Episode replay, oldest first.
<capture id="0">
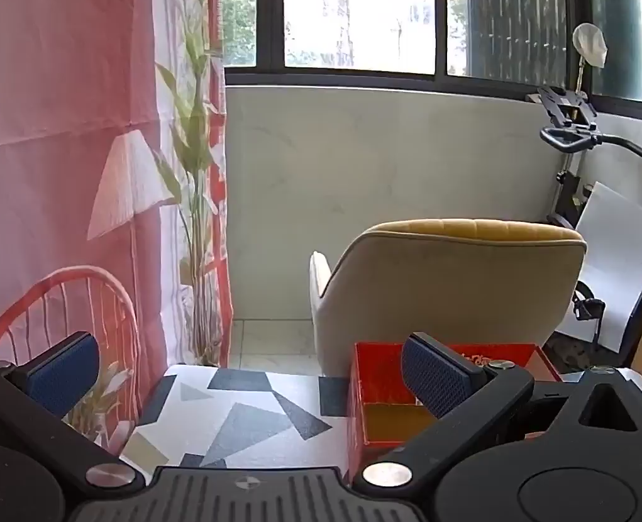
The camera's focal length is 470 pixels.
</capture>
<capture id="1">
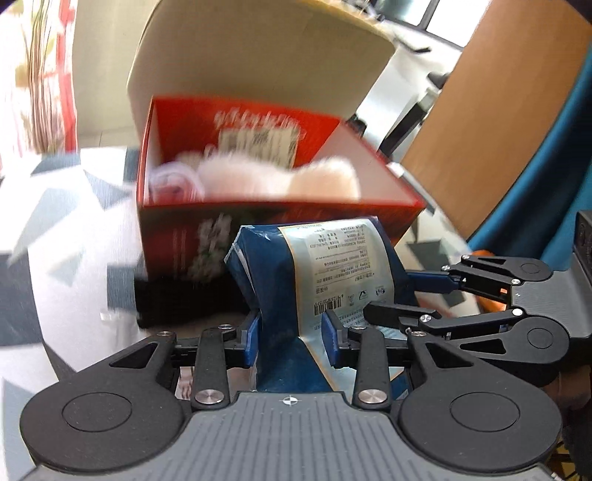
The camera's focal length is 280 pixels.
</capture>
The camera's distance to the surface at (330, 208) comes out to twenty-five centimetres.
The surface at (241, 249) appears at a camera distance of sixteen centimetres.
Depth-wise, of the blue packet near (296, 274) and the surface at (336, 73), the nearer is the blue packet near (296, 274).
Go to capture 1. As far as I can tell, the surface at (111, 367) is six centimetres from the camera.
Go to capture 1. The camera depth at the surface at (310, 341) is sixteen centimetres.
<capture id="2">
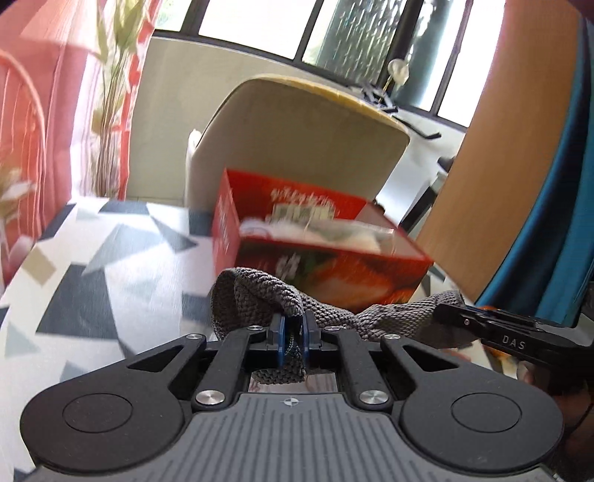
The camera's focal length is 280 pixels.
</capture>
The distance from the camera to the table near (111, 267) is thirty-five centimetres.
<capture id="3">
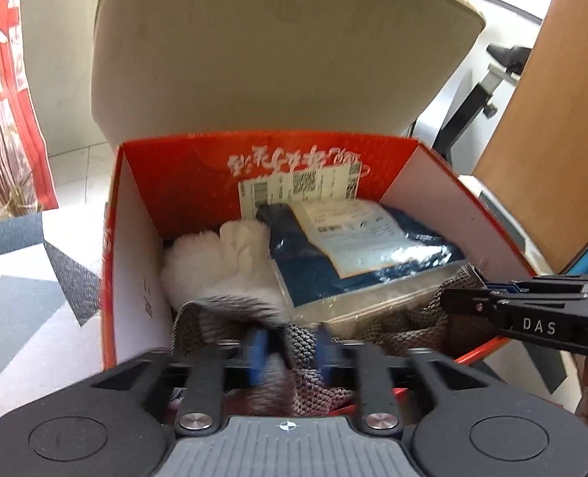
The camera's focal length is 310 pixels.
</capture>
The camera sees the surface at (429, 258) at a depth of twenty-five centimetres.
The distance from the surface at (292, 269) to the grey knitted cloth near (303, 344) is eight centimetres.
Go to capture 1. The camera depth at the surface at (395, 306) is seventeen centimetres.
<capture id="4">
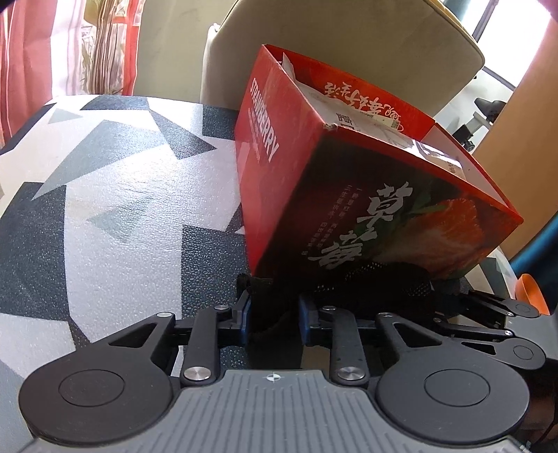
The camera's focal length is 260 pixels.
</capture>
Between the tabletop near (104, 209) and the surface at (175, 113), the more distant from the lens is the surface at (175, 113).
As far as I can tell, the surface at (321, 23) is twenty-six centimetres from the camera.
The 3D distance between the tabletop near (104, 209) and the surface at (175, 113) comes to twenty-one centimetres.
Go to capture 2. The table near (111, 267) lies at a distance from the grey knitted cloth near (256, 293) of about thirty-two centimetres.
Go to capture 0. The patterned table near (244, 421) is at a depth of seventy-two centimetres.
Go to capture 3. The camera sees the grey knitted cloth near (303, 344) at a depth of fifteen centimetres.
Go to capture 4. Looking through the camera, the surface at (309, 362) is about seventeen centimetres away.
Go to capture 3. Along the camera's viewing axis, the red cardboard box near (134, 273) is eighteen centimetres out.
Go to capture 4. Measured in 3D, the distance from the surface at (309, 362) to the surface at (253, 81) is twenty-eight centimetres.
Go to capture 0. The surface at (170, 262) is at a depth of eighty-two centimetres.
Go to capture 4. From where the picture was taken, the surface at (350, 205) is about fifteen centimetres away.
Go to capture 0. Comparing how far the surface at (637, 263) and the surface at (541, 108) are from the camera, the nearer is the surface at (637, 263).
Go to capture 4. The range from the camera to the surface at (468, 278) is thirty-one centimetres.
